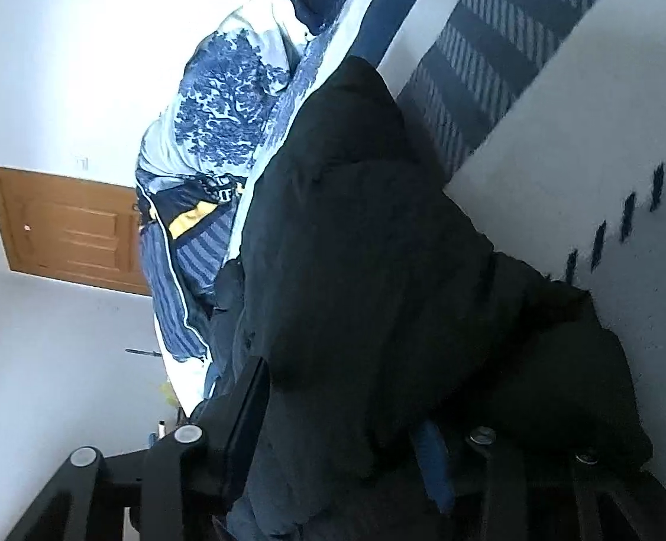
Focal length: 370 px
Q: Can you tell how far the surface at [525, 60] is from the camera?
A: 0.117 m
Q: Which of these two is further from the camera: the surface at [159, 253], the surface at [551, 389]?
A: the surface at [159, 253]
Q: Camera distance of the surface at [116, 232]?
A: 2.020 m
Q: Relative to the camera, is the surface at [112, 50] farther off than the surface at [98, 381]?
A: no
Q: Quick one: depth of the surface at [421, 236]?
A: 0.104 m
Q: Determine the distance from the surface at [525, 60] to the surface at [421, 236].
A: 0.096 m
